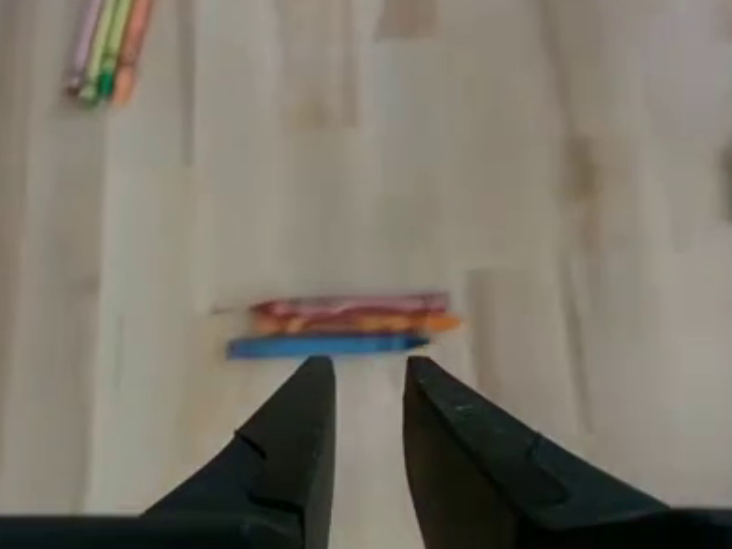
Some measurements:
(1) From where this photo was taken, how far away is the spot at pixel (81, 38) (cm)?
Solution: 32.3cm
(2) Is the spot at pixel (139, 8) more than 20cm from where the picture was taken?
Solution: yes
(3) How far off is the spot at pixel (345, 77) from whoever took this picture (cm)?
Solution: 31.7cm
(4) I'd like to know the distance between the spot at pixel (676, 103) and the spot at pixel (14, 235). In cm, please.
Solution: 33.6cm
